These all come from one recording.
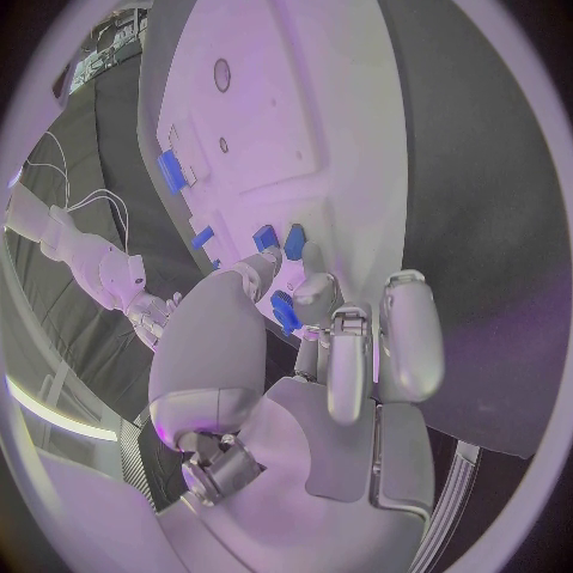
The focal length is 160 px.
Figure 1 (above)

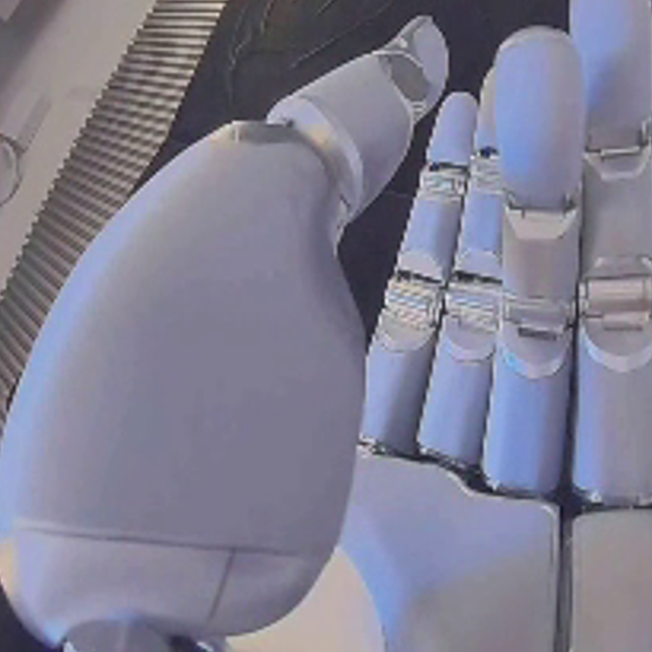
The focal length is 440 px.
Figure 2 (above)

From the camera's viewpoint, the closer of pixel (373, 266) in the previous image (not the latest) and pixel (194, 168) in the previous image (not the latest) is pixel (373, 266) in the previous image (not the latest).
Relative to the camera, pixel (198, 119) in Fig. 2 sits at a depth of 40 inches.
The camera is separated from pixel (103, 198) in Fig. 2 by 41 inches.
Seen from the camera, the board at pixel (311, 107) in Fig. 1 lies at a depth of 3 inches.
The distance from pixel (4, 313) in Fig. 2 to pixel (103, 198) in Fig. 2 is 16 inches.
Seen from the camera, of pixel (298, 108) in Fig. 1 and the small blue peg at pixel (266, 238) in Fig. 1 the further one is the small blue peg at pixel (266, 238) in Fig. 1.
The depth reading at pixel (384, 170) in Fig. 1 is 3 inches.
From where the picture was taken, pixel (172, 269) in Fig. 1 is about 37 inches away.
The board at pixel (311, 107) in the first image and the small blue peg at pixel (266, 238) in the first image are 4 inches apart.
